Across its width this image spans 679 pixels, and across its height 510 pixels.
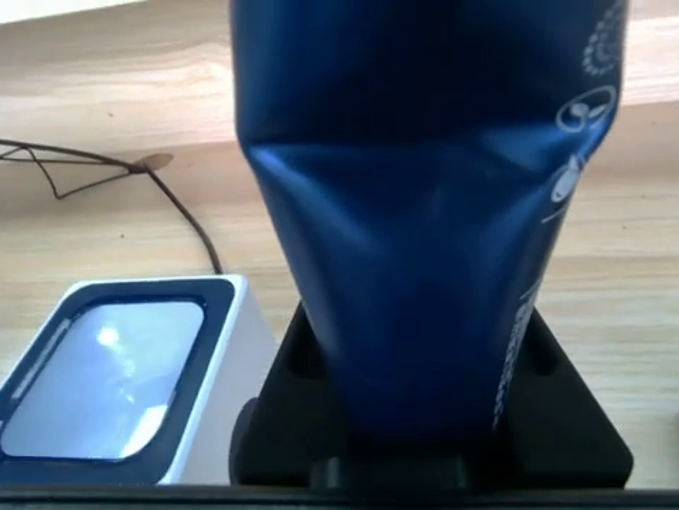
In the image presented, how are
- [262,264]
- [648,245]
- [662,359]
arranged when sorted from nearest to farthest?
[662,359], [648,245], [262,264]

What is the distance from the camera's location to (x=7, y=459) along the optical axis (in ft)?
0.545

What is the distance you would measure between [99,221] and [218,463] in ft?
1.120

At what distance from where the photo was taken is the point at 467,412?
6.6 cm

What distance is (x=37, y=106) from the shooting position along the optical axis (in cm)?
52.5

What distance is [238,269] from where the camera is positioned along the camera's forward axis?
343 millimetres

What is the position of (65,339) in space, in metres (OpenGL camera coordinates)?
(-0.116, -0.036, -0.207)

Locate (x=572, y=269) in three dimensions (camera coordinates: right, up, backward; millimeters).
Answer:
(138, -9, -269)

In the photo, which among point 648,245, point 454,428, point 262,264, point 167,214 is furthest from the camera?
point 167,214

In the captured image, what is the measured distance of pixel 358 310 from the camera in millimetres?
58

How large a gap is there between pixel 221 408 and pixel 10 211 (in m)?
0.437

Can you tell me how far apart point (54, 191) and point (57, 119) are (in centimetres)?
8.6

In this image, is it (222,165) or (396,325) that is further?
(222,165)

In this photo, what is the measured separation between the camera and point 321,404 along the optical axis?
0.076 metres

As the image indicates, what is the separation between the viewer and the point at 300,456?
0.223ft

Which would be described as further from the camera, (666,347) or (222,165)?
(222,165)

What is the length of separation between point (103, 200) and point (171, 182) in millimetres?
68

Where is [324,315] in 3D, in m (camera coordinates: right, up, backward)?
(-0.002, -0.008, -0.061)

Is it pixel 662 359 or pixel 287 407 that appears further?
pixel 662 359

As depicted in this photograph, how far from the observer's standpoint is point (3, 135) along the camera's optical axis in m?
0.565

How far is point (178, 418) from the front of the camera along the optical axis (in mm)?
163

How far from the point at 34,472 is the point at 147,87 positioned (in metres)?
0.412

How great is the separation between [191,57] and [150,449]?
1.299ft
